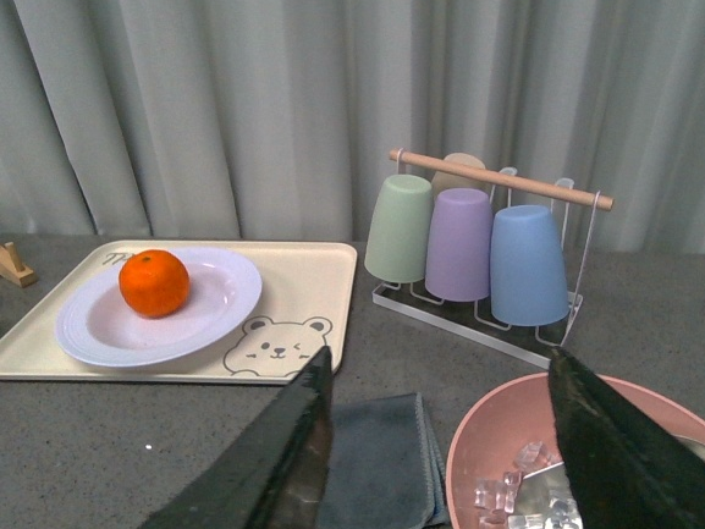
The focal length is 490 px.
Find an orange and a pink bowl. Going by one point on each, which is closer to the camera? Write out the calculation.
Orange: pixel (153, 279), depth ≈ 55.7 cm
Pink bowl: pixel (511, 417), depth ≈ 37.0 cm
Compare the depths: 37.0 < 55.7
Answer: pink bowl
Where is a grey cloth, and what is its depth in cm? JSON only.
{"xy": [386, 469], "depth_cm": 39.9}
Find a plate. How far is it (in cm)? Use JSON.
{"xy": [102, 334], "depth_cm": 54.0}
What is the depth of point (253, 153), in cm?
68.6
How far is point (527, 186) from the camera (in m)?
0.495
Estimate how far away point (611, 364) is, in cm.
51.7
